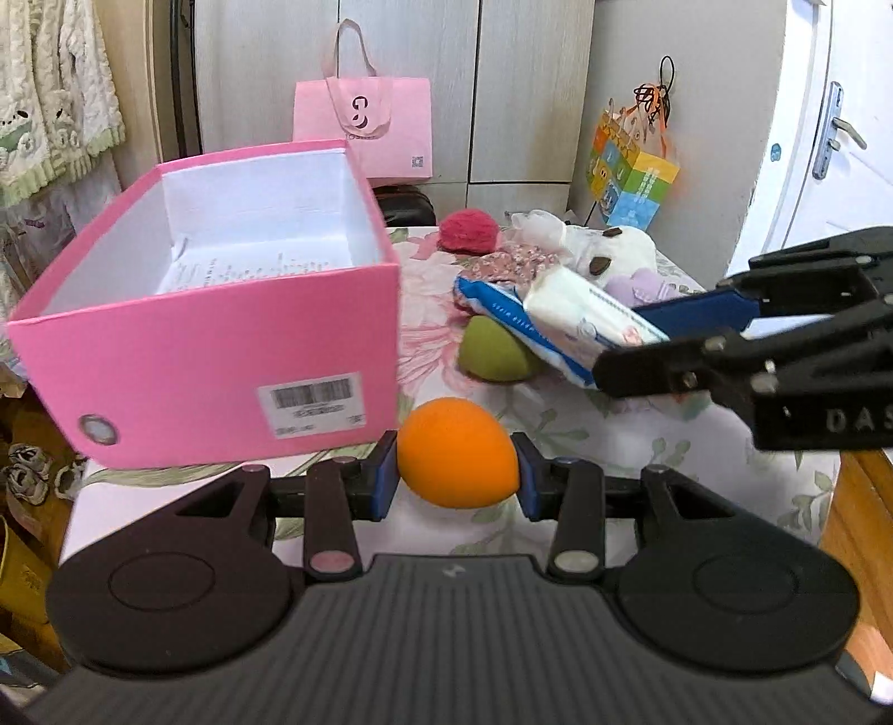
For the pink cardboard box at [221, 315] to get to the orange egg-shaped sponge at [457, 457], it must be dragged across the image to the right.
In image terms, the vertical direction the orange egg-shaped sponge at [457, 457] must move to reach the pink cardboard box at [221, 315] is up.
